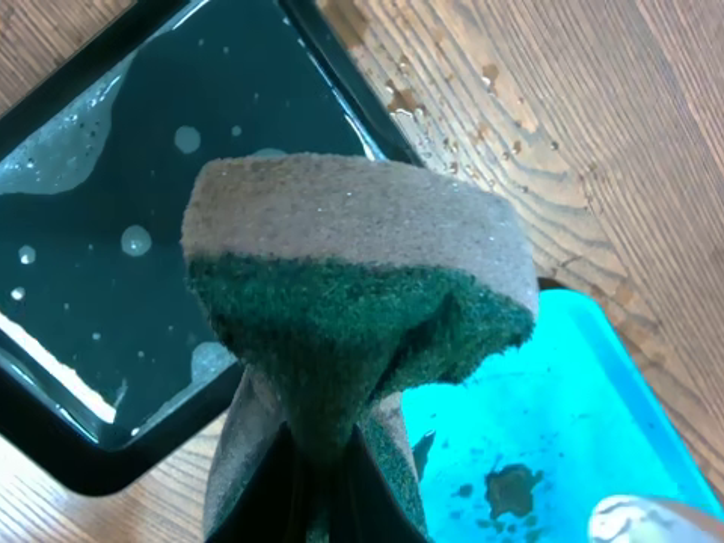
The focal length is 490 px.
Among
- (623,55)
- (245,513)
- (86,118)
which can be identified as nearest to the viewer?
(245,513)

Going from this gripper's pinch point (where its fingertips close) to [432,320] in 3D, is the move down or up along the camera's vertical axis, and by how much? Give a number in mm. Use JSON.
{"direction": "up", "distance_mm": 27}

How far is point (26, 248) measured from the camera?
0.256 metres

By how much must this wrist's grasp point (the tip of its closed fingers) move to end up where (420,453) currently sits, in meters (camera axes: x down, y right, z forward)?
(0.096, 0.050, 0.259)

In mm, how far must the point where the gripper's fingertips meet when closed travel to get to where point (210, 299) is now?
42

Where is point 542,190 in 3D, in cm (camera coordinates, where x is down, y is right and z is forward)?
(-5.2, 11.6, 32.8)

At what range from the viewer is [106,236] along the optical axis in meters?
0.265

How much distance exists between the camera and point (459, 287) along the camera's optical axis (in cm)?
7.1

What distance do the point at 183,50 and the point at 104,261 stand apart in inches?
4.90

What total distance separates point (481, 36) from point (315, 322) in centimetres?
27.7

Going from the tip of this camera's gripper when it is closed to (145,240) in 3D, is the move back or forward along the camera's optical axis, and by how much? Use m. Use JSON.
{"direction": "forward", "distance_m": 0.176}

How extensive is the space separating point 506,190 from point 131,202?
0.750 feet

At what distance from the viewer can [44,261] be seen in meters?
0.260

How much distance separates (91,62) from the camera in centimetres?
23.0

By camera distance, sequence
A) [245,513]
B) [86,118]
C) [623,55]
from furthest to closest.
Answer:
[623,55] > [86,118] > [245,513]

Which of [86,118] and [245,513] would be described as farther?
[86,118]

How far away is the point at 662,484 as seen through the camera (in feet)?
1.371

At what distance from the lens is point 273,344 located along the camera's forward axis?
0.071 meters

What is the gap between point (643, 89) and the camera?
12.86 inches

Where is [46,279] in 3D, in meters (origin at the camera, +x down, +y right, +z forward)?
(0.005, -0.180, 0.263)

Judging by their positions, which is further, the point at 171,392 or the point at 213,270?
the point at 171,392

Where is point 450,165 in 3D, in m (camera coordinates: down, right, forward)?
(-0.066, 0.054, 0.310)

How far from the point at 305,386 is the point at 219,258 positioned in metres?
0.023

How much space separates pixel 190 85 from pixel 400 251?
23.2 centimetres

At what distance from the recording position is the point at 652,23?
1.037 feet

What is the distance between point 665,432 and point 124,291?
1.313ft

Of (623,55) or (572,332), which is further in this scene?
(572,332)
